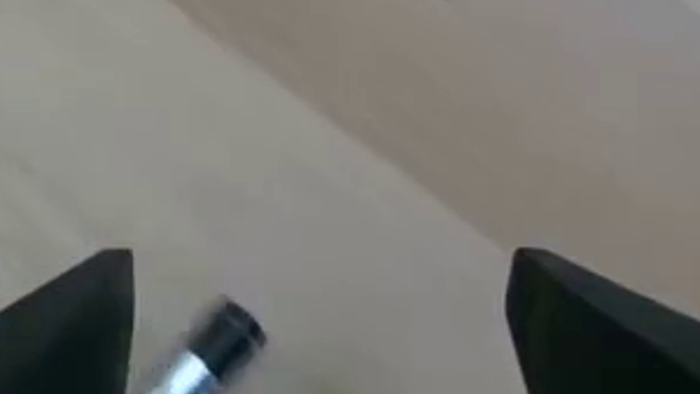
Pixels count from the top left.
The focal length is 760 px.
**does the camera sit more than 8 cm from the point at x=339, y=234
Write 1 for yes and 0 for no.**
1

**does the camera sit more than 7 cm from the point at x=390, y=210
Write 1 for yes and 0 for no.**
1

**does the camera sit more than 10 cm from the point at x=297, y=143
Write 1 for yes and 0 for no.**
1

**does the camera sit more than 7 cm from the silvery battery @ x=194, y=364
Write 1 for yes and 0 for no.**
1

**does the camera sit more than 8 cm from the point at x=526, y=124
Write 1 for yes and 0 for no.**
1

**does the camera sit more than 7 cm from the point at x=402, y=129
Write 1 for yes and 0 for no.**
1

